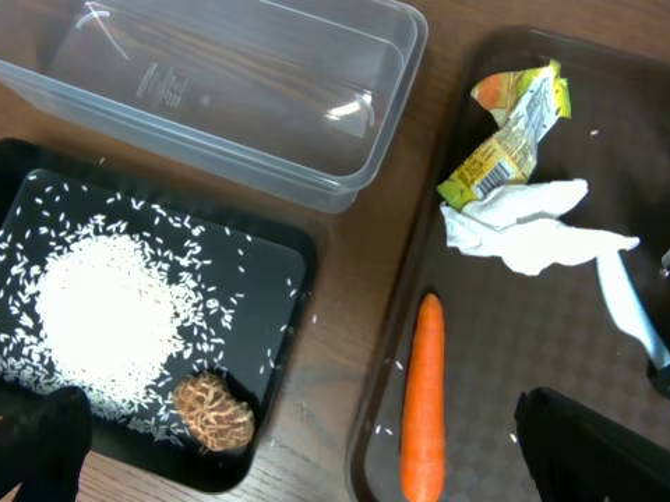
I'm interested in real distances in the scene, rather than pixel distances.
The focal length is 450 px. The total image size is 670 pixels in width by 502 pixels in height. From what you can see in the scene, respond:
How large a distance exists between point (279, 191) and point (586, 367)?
0.265 meters

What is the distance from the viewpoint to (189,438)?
1.062 ft

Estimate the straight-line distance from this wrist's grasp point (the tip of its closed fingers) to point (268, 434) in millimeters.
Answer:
259

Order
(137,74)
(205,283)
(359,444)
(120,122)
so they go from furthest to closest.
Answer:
(137,74), (205,283), (359,444), (120,122)

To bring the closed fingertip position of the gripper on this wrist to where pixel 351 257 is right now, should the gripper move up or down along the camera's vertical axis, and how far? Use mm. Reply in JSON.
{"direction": "up", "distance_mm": 29}

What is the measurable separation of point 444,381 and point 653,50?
1.100ft

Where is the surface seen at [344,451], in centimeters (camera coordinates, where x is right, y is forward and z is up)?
(0.6, 33.0, -14.6)

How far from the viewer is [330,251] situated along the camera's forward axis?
360 millimetres

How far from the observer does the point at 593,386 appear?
0.344m

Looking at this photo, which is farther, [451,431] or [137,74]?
[137,74]

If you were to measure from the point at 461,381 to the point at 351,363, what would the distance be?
0.083m

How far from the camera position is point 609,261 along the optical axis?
35.9cm

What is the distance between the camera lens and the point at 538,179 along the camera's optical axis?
37.5 cm

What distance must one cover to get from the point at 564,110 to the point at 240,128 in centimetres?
26.1

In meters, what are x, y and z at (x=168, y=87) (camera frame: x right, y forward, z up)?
(-0.145, 0.383, 0.142)

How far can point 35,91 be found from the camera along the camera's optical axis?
307 mm

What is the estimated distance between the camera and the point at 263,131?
14.78 inches

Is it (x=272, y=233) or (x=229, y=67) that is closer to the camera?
(x=272, y=233)

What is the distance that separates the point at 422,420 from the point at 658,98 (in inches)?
13.04

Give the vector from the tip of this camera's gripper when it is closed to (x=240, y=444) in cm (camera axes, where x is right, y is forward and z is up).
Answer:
(-5.9, 21.6, -10.1)

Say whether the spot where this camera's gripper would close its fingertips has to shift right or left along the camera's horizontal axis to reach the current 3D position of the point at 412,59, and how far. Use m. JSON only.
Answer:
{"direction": "right", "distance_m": 0.054}

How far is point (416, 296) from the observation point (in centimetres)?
35.2

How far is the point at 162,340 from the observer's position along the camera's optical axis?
1.113 ft

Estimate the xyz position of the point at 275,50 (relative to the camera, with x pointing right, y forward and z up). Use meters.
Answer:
(-0.051, 0.387, 0.172)

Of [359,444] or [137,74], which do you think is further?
[137,74]

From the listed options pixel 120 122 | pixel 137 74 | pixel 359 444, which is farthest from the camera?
pixel 137 74

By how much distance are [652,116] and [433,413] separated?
1.002 ft
